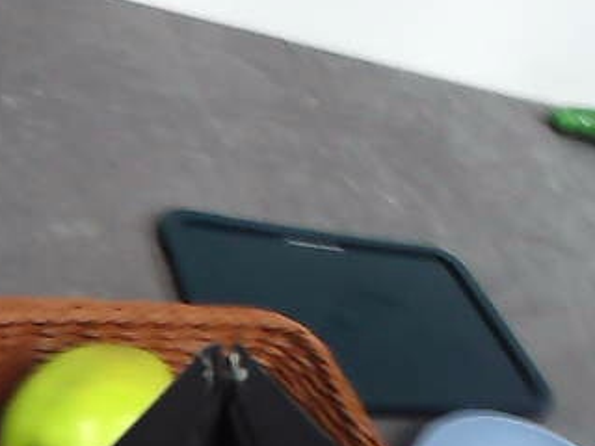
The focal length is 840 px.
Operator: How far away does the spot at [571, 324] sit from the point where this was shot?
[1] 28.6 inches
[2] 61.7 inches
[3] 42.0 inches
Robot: [1] 28.6 inches
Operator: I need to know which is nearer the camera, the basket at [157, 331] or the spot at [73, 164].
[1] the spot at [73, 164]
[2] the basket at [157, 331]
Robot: [2] the basket at [157, 331]
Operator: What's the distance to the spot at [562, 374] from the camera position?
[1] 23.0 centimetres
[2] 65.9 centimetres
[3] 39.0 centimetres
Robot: [2] 65.9 centimetres
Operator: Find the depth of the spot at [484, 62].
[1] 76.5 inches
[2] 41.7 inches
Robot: [2] 41.7 inches
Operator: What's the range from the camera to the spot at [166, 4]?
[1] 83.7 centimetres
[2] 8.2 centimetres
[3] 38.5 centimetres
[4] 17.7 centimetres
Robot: [1] 83.7 centimetres
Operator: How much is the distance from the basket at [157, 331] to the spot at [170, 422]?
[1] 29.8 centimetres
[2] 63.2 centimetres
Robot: [1] 29.8 centimetres
